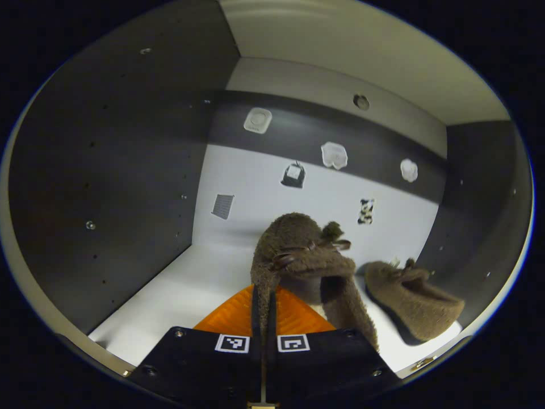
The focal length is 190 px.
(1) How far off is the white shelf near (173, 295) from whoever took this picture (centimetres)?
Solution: 16.5 cm.
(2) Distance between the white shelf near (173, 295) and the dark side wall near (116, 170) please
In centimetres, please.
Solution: 16.7 cm.
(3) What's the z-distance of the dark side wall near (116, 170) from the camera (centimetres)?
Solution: 9.6 cm.
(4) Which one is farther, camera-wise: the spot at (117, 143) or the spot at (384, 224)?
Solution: The spot at (384, 224).
